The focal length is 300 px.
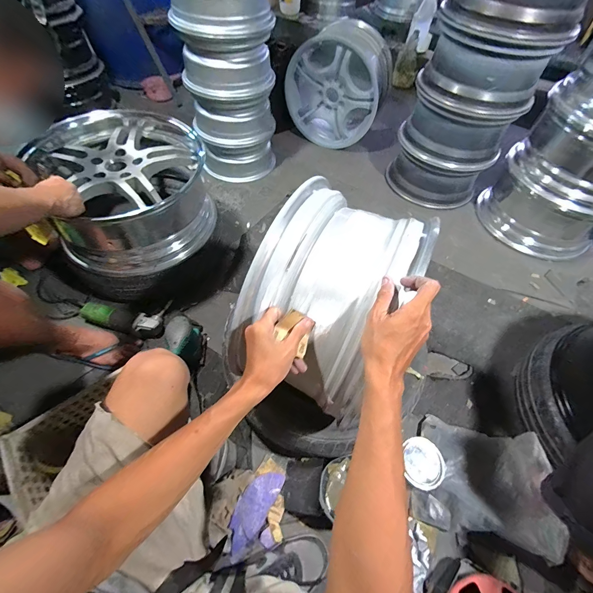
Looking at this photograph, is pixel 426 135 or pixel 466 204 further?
pixel 466 204

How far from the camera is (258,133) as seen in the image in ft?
4.299

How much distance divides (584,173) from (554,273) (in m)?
0.356

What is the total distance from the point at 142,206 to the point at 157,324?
360 mm

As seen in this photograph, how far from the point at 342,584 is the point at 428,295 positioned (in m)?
0.318

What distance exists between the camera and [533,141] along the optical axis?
1.090 m

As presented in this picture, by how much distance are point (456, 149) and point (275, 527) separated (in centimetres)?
142.2

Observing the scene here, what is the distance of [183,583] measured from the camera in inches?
14.32

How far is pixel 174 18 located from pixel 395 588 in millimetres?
1460

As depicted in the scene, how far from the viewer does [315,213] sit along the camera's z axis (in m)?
0.491

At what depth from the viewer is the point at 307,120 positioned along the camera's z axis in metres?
1.542

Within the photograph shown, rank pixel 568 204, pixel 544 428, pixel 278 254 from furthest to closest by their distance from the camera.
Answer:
pixel 568 204, pixel 544 428, pixel 278 254

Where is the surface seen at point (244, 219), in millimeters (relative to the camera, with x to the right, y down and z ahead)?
(-224, -331, 1270)

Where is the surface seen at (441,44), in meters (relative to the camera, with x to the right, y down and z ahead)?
(0.516, -0.896, 1.048)

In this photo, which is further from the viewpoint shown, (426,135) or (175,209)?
(426,135)

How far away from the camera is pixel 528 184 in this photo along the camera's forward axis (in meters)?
1.162

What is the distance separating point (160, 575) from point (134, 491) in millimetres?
124

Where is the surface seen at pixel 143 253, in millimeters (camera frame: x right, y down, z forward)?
(-448, -126, 863)

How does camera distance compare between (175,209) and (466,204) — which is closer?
(175,209)

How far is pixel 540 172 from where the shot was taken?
1117 millimetres

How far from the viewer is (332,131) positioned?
1.507m

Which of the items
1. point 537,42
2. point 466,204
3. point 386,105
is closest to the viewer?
point 537,42

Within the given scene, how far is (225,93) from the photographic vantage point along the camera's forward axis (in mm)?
1170
